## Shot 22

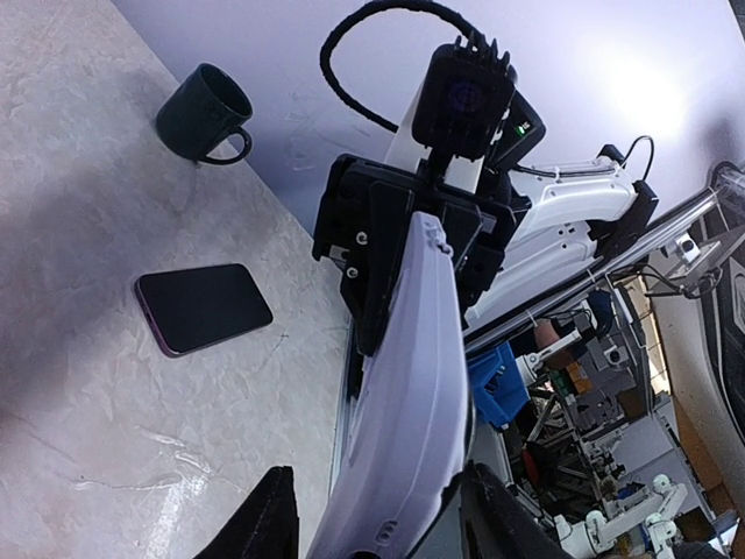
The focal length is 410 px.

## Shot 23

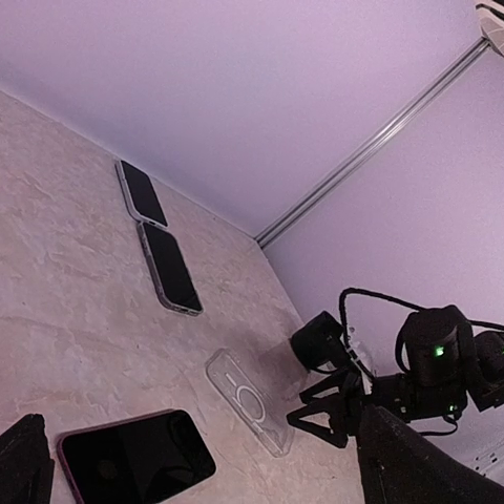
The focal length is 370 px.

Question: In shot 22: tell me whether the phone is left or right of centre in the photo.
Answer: left

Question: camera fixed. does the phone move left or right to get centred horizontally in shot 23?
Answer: right

